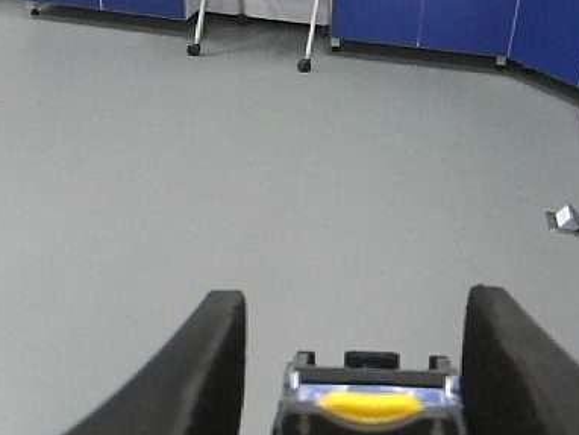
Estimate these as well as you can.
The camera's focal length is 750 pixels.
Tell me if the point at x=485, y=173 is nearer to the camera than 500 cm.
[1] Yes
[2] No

1

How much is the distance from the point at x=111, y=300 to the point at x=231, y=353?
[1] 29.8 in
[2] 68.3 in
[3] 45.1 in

2

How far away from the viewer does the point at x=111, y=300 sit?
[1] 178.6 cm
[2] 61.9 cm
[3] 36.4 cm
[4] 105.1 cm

1

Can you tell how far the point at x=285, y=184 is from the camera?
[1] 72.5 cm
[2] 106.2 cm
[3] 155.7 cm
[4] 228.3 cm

4

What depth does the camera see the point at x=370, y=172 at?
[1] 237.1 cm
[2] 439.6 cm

1

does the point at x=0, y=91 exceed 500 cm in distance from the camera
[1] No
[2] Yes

1

